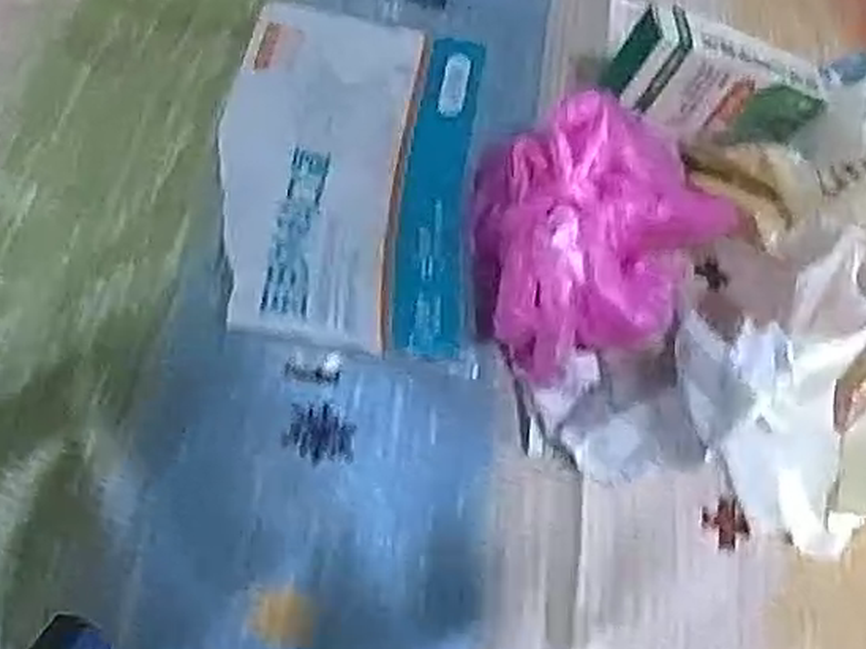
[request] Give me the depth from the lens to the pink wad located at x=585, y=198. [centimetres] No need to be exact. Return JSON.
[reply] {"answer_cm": 32}
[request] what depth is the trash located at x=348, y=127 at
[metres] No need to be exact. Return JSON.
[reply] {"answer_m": 0.37}
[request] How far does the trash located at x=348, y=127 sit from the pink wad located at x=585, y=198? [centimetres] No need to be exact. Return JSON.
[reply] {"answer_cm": 11}
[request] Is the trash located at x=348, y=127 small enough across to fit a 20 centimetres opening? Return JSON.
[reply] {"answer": true}
